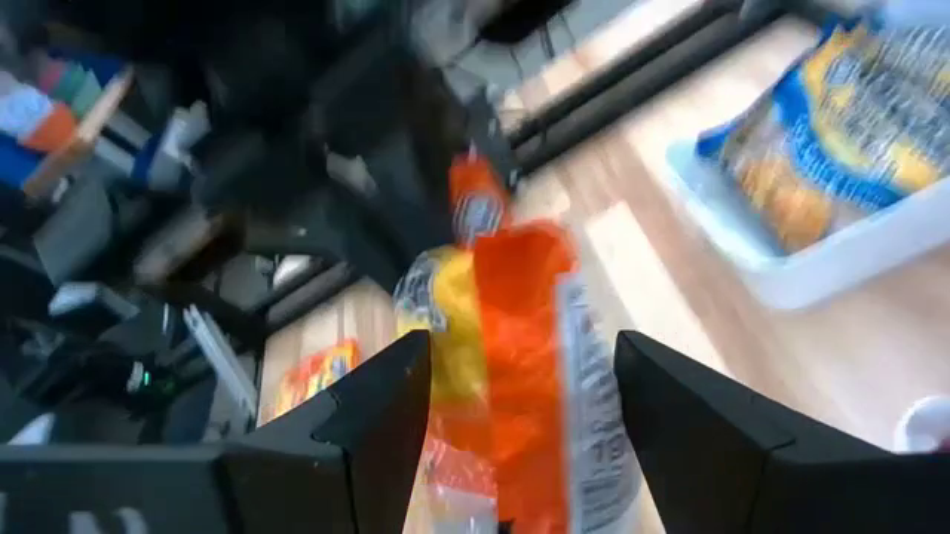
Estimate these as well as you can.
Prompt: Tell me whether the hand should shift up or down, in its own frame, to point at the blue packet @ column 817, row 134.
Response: For pointing at the blue packet @ column 817, row 134, the required vertical shift in the gripper's frame is up.

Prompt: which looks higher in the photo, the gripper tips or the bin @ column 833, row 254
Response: The bin @ column 833, row 254 is higher in the photo.

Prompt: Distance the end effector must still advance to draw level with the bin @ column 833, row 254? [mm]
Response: 164 millimeters.

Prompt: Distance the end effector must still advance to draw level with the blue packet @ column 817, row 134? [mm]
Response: 221 millimeters.

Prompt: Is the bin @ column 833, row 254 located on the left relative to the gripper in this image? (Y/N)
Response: N

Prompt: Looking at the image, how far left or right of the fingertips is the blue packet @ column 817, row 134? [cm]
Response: 20.5 centimeters right to line up with the blue packet @ column 817, row 134.

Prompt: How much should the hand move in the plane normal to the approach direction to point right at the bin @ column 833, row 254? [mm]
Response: The alignment correction needed for the bin @ column 833, row 254 in the gripper frame is 193 millimeters right and 32 millimeters down.

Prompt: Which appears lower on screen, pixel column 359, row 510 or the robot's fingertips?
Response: Pixel column 359, row 510 is lower in the camera image.

